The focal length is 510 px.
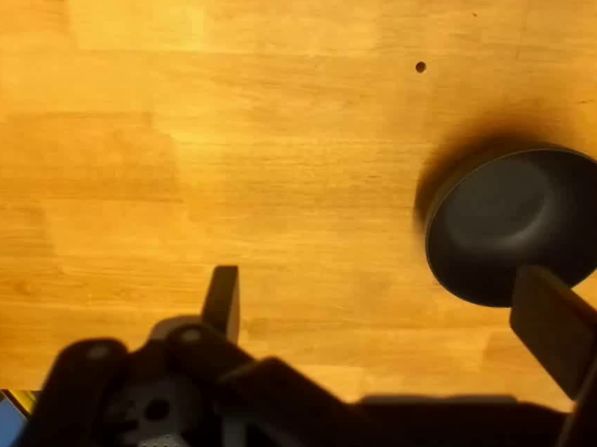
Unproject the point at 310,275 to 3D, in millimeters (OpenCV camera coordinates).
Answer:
(13, 59, 573)

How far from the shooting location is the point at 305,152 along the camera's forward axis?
49.4 centimetres

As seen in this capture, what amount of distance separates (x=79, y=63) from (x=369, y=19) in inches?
10.08

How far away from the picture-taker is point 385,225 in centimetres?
53.7

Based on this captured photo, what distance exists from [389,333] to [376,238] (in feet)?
0.46

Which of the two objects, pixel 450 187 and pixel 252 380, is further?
pixel 450 187

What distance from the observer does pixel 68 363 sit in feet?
0.33

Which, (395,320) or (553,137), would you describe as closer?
(553,137)

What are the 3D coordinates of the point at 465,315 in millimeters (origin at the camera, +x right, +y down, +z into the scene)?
(194, 108, 601)

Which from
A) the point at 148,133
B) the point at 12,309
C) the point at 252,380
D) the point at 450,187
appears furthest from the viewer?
the point at 12,309

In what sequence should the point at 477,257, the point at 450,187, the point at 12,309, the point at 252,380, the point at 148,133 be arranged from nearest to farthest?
1. the point at 252,380
2. the point at 450,187
3. the point at 148,133
4. the point at 477,257
5. the point at 12,309

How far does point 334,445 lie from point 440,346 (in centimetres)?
59.1

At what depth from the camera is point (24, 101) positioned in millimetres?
470

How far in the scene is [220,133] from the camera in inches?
19.07

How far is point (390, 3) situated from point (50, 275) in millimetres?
457

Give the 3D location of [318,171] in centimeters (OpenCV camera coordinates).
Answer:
(2.0, -5.1, 50.5)

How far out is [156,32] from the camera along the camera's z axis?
437mm

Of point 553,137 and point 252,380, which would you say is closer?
point 252,380

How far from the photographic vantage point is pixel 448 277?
508 millimetres

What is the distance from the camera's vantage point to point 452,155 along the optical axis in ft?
1.62

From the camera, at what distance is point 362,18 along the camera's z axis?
431 mm

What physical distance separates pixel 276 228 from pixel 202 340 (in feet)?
1.41

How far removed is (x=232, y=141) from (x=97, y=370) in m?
0.41
